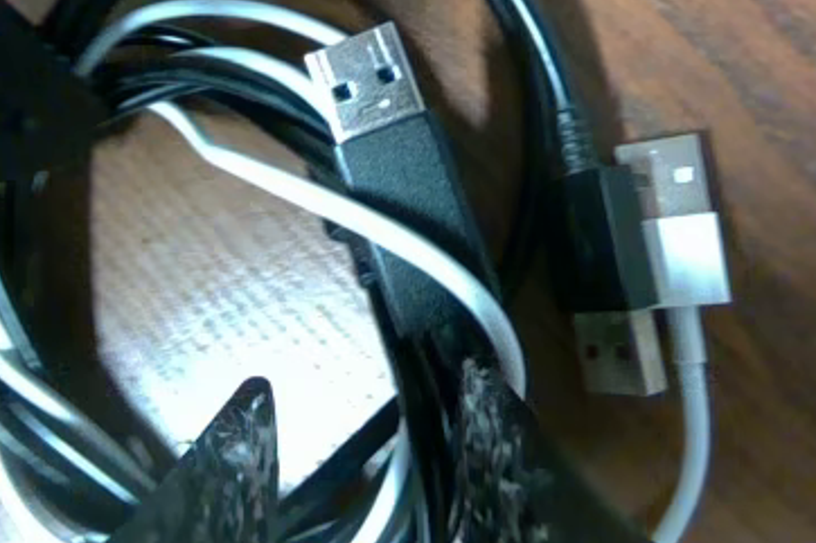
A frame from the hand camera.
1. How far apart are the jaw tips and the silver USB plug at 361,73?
Distance is 56 mm.
